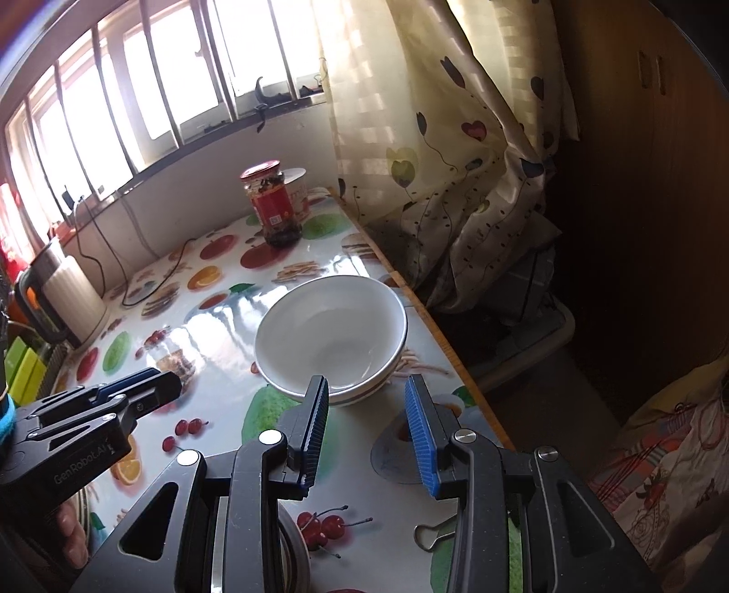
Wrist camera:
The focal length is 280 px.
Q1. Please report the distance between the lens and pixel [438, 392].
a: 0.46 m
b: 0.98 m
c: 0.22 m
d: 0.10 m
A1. c

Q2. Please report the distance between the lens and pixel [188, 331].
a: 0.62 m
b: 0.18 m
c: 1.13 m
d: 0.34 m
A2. d

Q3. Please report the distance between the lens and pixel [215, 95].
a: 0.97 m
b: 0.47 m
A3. b

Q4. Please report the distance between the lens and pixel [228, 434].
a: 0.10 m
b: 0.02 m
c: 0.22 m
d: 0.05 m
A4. c

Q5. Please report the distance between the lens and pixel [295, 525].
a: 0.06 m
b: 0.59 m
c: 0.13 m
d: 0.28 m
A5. c

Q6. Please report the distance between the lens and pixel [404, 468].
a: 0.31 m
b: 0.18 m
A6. b

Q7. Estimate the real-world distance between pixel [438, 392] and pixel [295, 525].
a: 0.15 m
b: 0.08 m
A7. a

